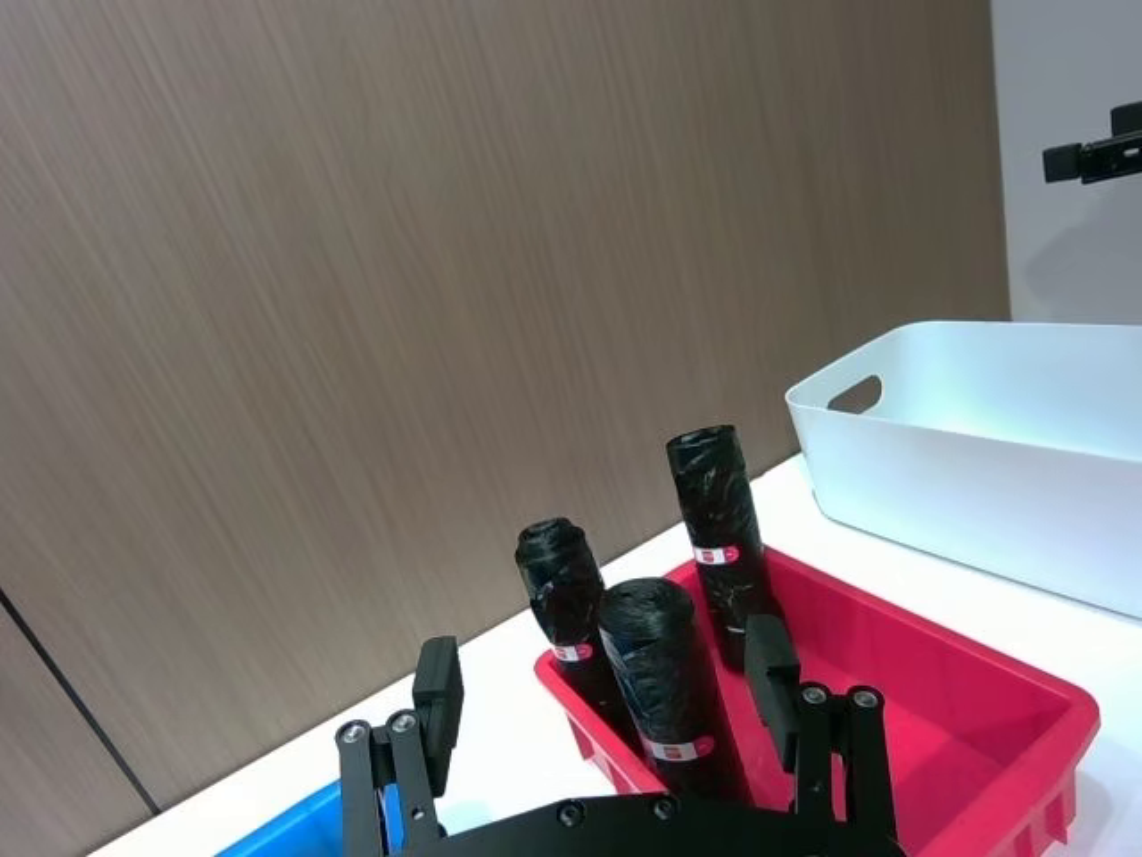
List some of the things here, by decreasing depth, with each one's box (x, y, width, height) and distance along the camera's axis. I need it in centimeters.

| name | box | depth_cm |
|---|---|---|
| black plastic bag roll | [666, 425, 116, 246] | 42.7 |
| white plastic bin | [787, 321, 355, 297] | 42.5 |
| black plastic bag roll | [516, 518, 121, 228] | 38.1 |
| red plastic basket | [535, 550, 564, 307] | 35.6 |
| black plastic bag roll | [600, 578, 149, 224] | 29.1 |

